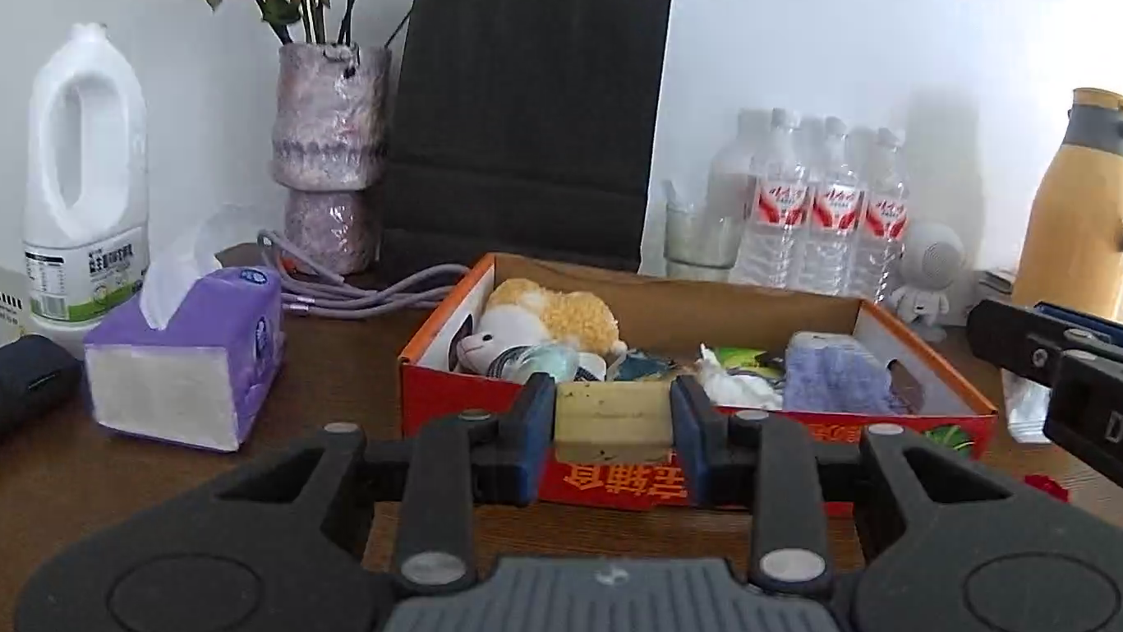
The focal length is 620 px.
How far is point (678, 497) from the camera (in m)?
0.294
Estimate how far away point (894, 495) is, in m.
0.072
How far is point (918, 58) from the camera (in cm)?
64.1
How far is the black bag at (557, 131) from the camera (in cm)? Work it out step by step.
True size: about 24.7 cm
Edge pixels: (393, 114), (652, 142)
Size in the image = sqrt((652 - 393)^2 + (142 - 114)^2) = 261 px
Depth = focal length * true size / size in the image = 620 * 24.7 / 261 = 58.7 cm
